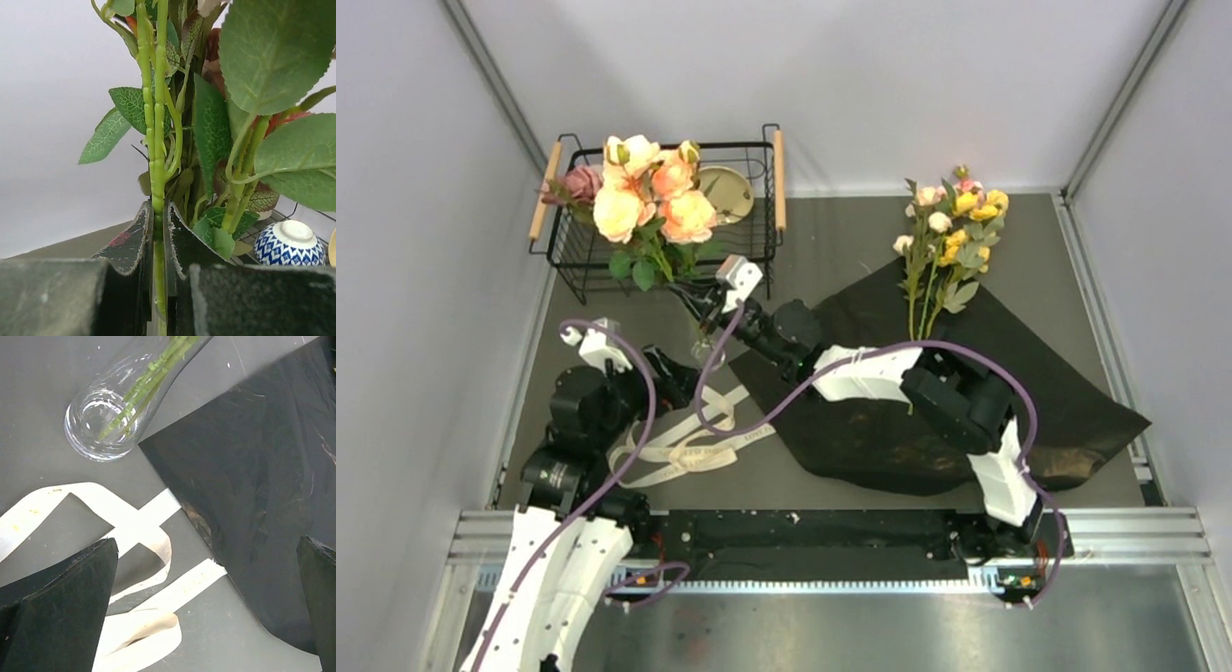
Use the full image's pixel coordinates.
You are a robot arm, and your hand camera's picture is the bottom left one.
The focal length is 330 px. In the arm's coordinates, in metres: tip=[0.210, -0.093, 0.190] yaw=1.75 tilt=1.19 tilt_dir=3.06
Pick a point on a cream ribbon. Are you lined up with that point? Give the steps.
Cream ribbon: at (132, 545)
Where the gripper would land if lowered vertically: (102, 565)
Gap right in the picture ≈ 0.027 m
Gap up in the picture ≈ 0.020 m
Picture right, in the arm's axes = (cos(yaw), sin(yaw)) = (cos(1.75), sin(1.75)) = (-0.178, 0.984)
Picture up, in the arm's axes = (-sin(yaw), cos(yaw)) = (-0.984, -0.178)
Move = gap right × picture right + gap up × picture up = 0.027 × (-0.178, 0.984) + 0.020 × (-0.984, -0.178) = (-0.024, 0.023) m
New position = tip + move = (0.210, -0.093) + (-0.024, 0.023) = (0.186, -0.070) m
Distance to move = √((-0.024)² + 0.023²) = 0.033 m
Lined up (within 0.02 m)? 0.033 ≥ 0.02, so no
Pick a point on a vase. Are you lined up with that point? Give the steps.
Vase: at (111, 415)
Where the gripper would land if lowered vertically: (102, 565)
Gap right in the picture ≈ -0.003 m
Gap up in the picture ≈ 0.148 m
Picture right, in the arm's axes = (cos(yaw), sin(yaw)) = (cos(1.75), sin(1.75)) = (-0.178, 0.984)
Picture up, in the arm's axes = (-sin(yaw), cos(yaw)) = (-0.984, -0.178)
Move = gap right × picture right + gap up × picture up = -0.003 × (-0.178, 0.984) + 0.148 × (-0.984, -0.178) = (-0.145, -0.029) m
New position = tip + move = (0.210, -0.093) + (-0.145, -0.029) = (0.065, -0.122) m
Distance to move = √((-0.145)² + (-0.029)²) = 0.148 m
Lined up (within 0.02 m)? 0.148 ≥ 0.02, so no
